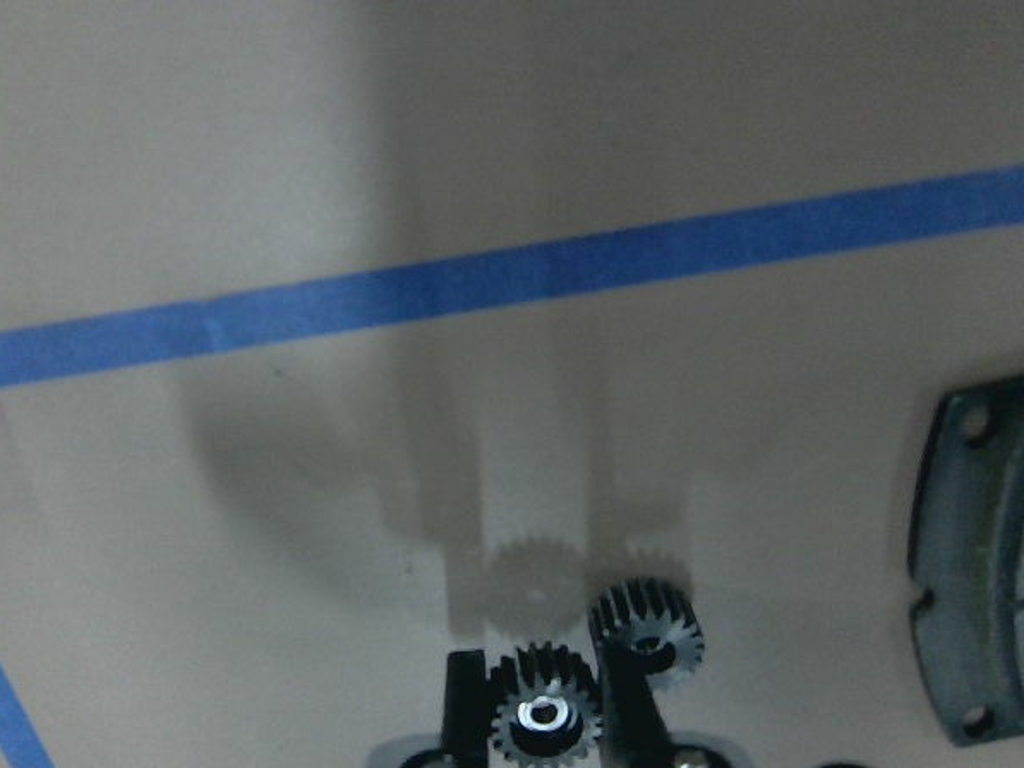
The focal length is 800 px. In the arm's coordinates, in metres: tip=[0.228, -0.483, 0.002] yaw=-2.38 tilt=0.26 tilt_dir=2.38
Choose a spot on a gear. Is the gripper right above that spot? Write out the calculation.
Gear: pixel (546, 724)
Going straight down, the gripper lands at: (541, 699)
Error right in the image ≈ 0.000 m
Error up in the image ≈ 0.000 m
Image right, in the arm's axes = (cos(yaw), sin(yaw)) = (cos(-2.38), sin(-2.38)) = (-0.724, -0.690)
Image up, in the arm's axes = (-sin(yaw), cos(yaw)) = (0.690, -0.724)
Move = error right · image right + error up · image up = 0.000 · (-0.724, -0.690) + 0.000 · (0.690, -0.724) = (0.000, 0.000) m
Target = tip + move = (0.228, -0.483) + (0.000, 0.000) = (0.228, -0.483) m
Distance to move = √(0.000² + 0.000²) = 0.000 m
Lined up (within 0.02 m)? 0.000 < 0.02, so yes
